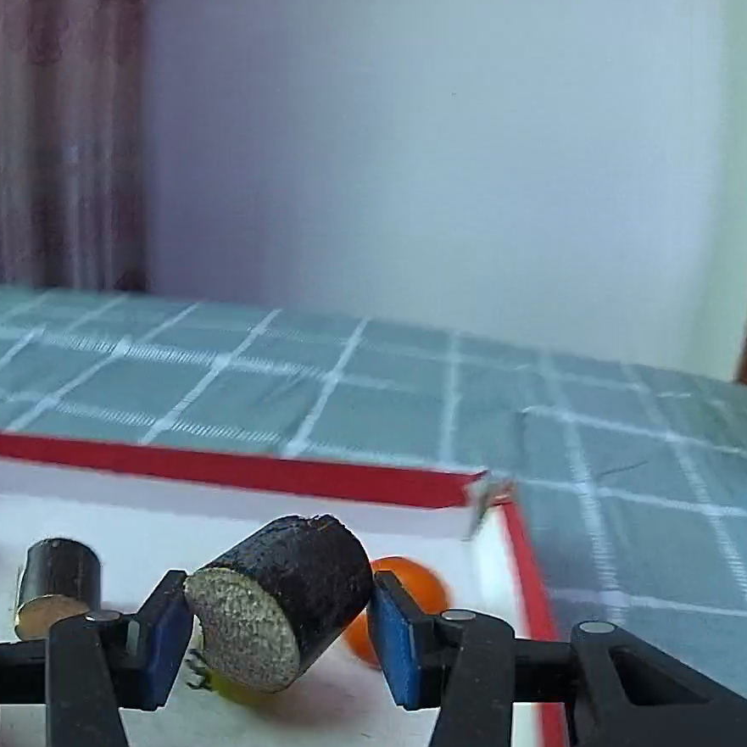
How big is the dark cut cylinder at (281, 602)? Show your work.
Real size: about 4.1 cm
Edges: (203, 654), (363, 548)
Size in the image = sqrt((363 - 203)^2 + (654 - 548)^2) = 192 px
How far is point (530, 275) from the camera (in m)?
0.990
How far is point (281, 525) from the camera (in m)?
0.138
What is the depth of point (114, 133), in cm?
123.3
